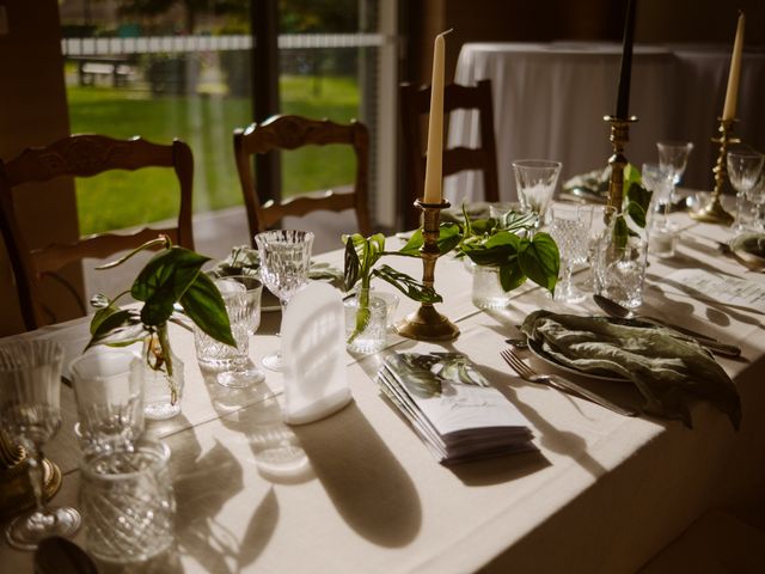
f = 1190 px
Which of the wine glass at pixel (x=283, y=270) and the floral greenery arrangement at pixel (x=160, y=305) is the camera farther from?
The wine glass.

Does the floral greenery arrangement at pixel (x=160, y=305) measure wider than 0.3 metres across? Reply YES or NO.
NO.

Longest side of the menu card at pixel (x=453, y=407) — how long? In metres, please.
About 0.19 metres.

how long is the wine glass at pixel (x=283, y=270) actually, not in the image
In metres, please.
About 0.18 metres.

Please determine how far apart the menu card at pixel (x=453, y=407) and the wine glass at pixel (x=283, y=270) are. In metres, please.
About 0.32 metres.

